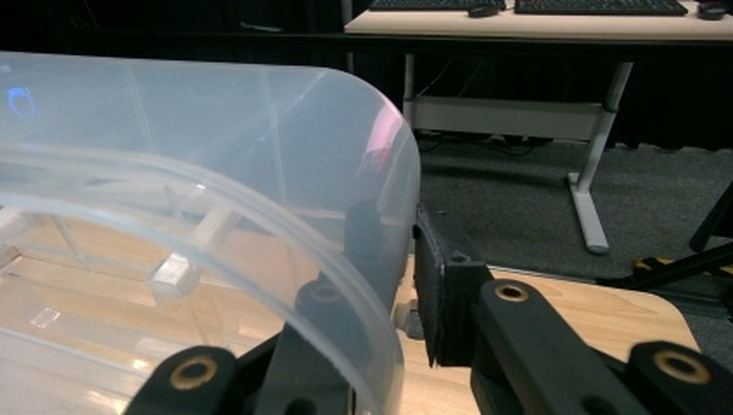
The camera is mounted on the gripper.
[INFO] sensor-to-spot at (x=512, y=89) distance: 5.8 feet
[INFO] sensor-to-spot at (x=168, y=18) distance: 4.8 feet
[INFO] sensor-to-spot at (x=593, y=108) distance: 4.7 feet
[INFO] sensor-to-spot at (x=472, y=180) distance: 5.8 feet
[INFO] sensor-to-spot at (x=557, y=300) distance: 1.3 feet
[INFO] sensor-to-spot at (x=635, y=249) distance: 4.4 feet
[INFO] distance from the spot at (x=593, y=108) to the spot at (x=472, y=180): 1.8 feet
